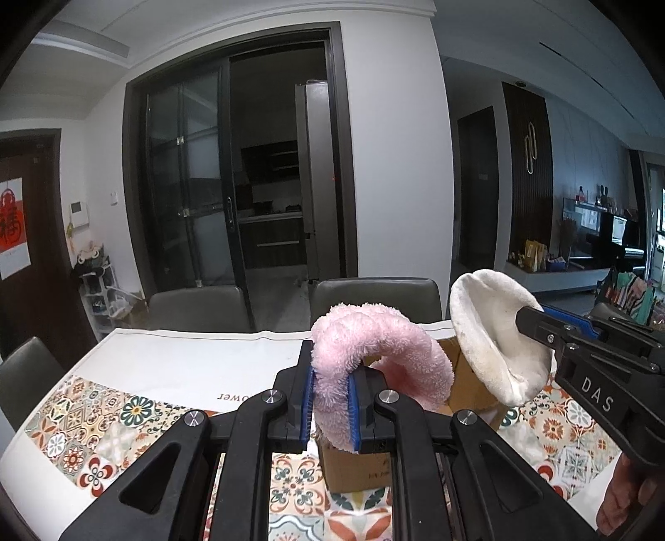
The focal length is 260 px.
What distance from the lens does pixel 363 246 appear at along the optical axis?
1.435 meters

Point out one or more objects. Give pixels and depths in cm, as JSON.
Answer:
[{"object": "white slipper", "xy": [490, 333], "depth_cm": 15.5}, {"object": "fluffy pink slipper", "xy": [374, 326], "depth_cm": 10.1}, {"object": "white cloth", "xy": [187, 366], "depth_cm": 54.6}, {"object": "open cardboard box", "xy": [357, 466], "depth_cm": 22.7}]

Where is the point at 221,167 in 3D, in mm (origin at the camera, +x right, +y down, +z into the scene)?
(-657, -707, 1349)

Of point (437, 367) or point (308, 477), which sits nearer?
point (437, 367)

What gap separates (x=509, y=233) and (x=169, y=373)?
2.879m

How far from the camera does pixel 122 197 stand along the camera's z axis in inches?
50.93

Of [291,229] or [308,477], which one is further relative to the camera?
[291,229]

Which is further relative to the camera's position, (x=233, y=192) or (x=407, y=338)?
(x=233, y=192)

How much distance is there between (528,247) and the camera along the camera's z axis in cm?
194.8

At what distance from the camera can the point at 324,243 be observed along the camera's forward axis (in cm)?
161.9

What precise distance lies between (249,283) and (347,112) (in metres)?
2.391

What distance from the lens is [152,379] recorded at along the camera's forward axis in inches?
19.09

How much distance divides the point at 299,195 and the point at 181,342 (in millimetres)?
3077

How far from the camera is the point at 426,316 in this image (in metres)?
0.687

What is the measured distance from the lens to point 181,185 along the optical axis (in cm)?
140.9

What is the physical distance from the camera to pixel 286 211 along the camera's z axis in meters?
3.432

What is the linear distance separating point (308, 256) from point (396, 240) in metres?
0.629

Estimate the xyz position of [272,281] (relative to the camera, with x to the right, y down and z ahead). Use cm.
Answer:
(-69.8, -1.9, 310.8)
